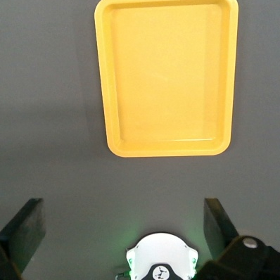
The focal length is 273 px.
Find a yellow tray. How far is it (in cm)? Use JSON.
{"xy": [167, 72], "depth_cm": 56.1}
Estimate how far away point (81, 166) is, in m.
0.651
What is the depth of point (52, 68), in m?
0.575
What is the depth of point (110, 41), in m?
0.540
